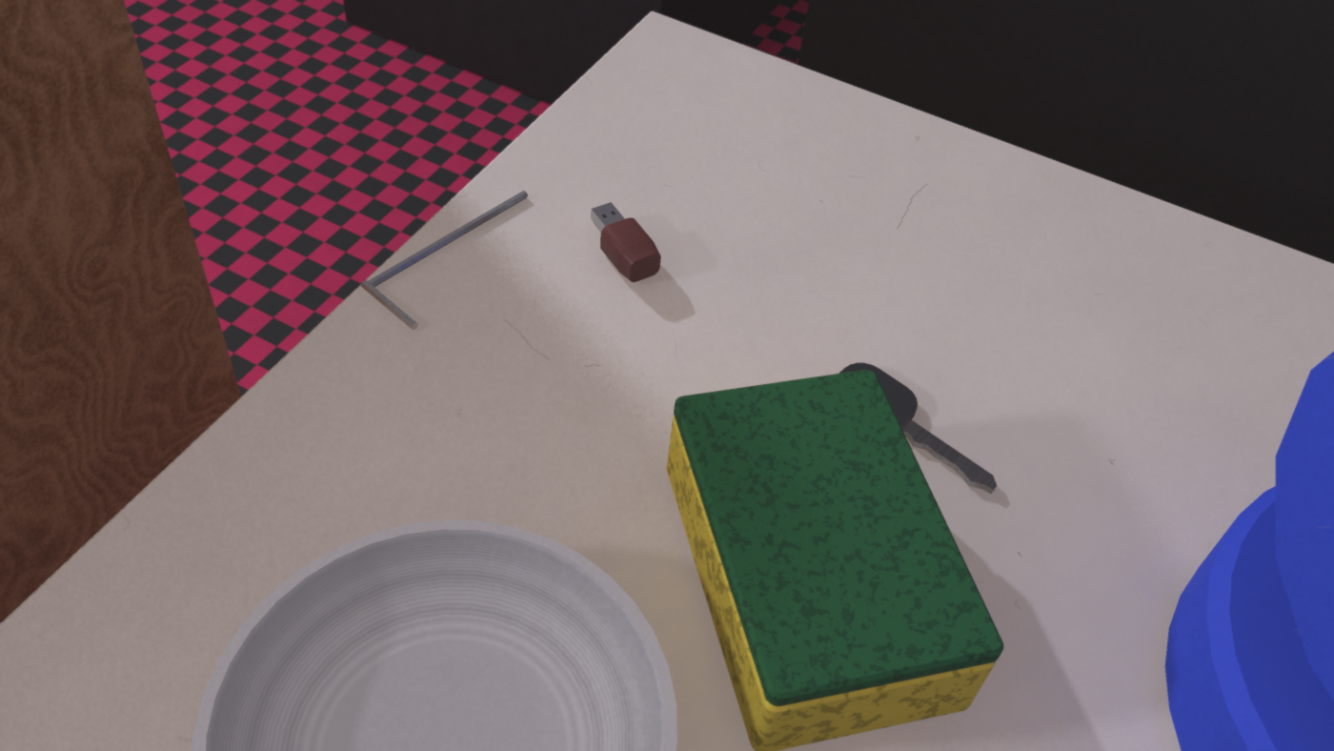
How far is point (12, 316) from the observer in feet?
2.445

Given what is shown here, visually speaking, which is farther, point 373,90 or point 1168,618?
point 373,90

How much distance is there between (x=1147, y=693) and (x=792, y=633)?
10.7 cm

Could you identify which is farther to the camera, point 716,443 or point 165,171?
point 165,171

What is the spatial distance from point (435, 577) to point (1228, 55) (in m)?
0.556

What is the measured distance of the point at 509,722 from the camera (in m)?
0.298

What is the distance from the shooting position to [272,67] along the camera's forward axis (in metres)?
1.582

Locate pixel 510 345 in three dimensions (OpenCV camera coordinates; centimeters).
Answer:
(-5.1, -1.0, 38.7)

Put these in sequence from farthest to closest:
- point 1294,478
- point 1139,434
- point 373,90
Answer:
point 373,90 > point 1139,434 > point 1294,478

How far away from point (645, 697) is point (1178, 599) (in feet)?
0.525

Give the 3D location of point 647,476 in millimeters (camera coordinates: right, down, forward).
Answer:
(-6, 30, 356)

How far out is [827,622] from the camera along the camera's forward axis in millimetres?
290

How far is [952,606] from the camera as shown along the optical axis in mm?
296

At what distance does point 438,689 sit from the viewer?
30.3 cm

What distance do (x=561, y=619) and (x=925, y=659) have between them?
0.093m

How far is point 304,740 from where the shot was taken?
0.953ft

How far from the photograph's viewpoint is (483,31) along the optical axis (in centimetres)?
154.4

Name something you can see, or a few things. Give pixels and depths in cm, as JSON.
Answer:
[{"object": "hex key", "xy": [428, 252], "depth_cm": 40.9}, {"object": "sponge", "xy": [825, 560], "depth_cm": 30.2}]
